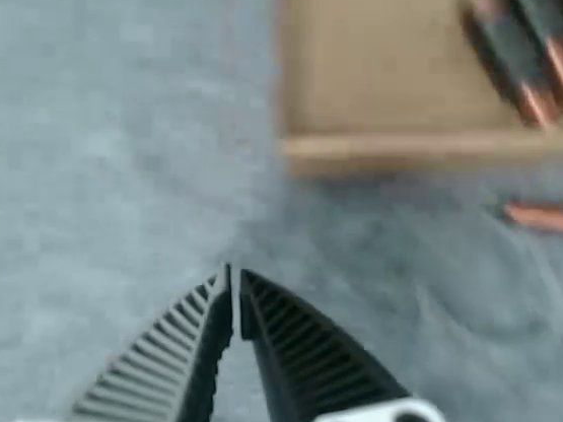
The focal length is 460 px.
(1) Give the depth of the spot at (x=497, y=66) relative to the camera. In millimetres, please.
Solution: 175 millimetres
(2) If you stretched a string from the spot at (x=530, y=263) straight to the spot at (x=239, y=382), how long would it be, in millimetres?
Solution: 113 millimetres
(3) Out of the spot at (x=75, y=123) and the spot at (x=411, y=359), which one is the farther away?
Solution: the spot at (x=75, y=123)
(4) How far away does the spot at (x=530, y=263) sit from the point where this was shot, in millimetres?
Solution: 168 millimetres
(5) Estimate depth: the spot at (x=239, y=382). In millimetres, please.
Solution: 163 millimetres
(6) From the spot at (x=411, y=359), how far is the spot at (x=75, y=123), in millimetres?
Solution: 167 millimetres
